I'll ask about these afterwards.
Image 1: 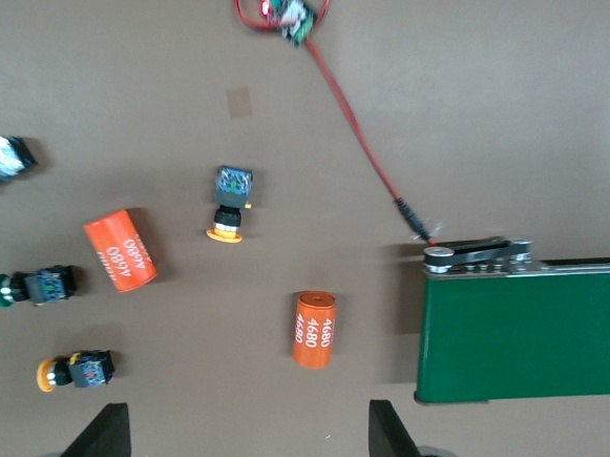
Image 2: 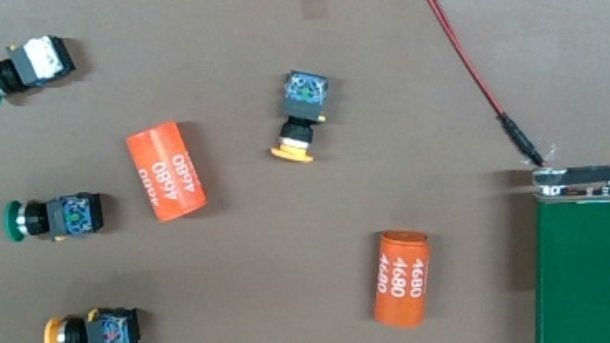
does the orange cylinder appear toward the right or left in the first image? Left.
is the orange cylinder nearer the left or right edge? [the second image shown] Right.
